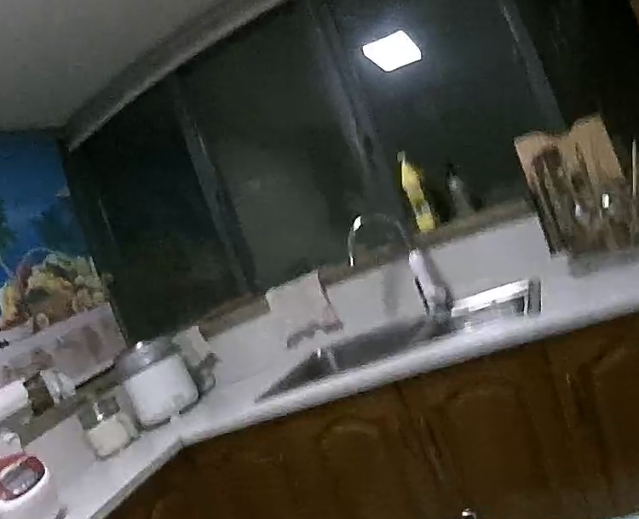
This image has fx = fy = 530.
Point (225,122) — depth, in metres?
=> 2.13 m.
Is it the case that point (353,57) lies farther from the camera than point (584,369)? True or false?
=> True.
Check which of point (197,59) and point (478,311) is farther from the camera.
=> Point (197,59).
Which object has the greater depth, point (468,318) or point (353,217)?
=> Point (353,217).
